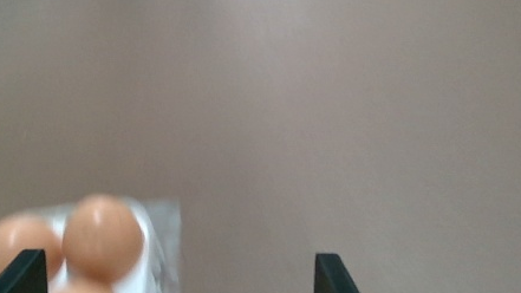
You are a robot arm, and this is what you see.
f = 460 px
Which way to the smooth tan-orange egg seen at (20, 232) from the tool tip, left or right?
left
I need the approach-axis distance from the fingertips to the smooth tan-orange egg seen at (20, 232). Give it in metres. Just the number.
0.064
